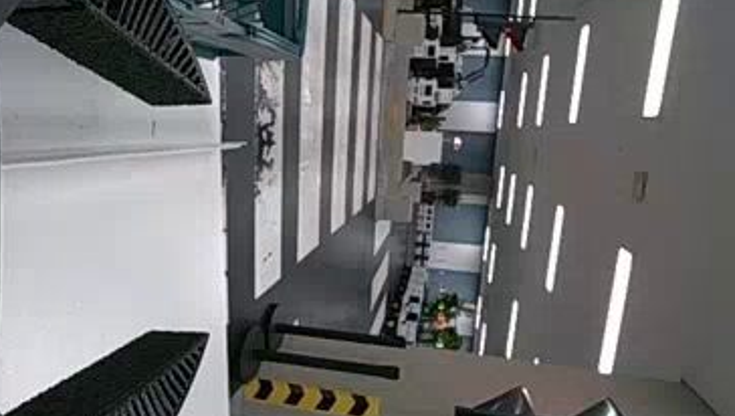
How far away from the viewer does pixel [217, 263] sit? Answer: 0.62 m
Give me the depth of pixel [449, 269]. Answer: 13.26 m
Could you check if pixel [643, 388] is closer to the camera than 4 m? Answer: yep
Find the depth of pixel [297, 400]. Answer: 2.46 m
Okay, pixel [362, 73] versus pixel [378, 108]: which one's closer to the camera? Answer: pixel [362, 73]
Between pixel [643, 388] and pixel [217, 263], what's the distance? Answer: 3.02 m
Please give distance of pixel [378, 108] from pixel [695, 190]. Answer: 4.04 m
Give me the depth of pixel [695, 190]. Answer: 2.91 m
